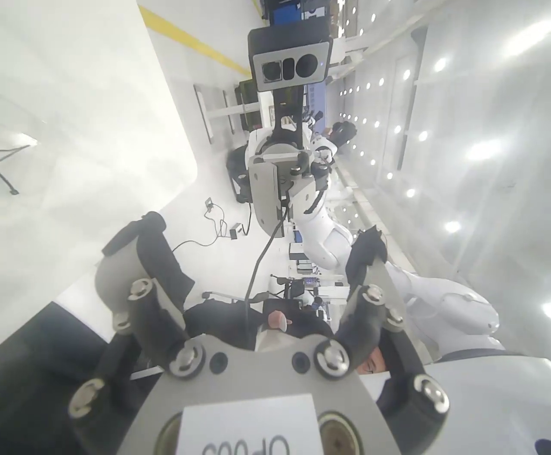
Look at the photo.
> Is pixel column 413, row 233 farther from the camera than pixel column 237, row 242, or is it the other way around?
pixel column 413, row 233
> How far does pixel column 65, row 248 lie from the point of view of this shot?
roughly 0.25 m
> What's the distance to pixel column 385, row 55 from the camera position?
roughly 5.30 m
